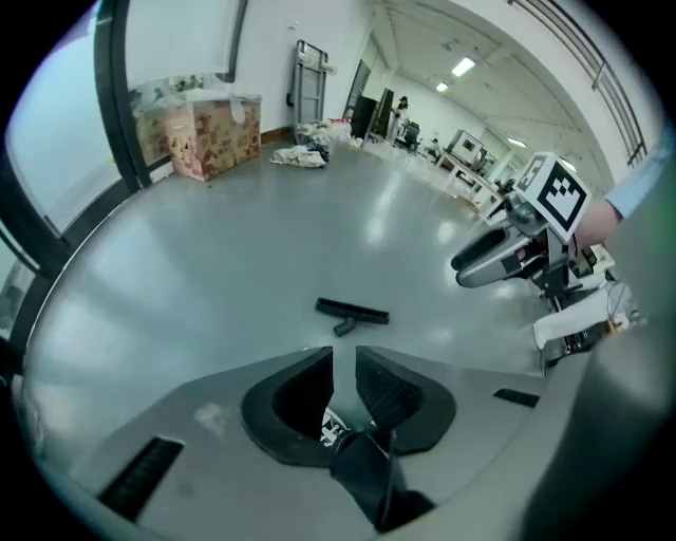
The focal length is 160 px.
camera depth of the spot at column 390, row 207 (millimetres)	1130
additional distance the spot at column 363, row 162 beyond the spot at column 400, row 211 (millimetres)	486
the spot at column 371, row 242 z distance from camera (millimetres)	838
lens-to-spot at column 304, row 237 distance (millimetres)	738
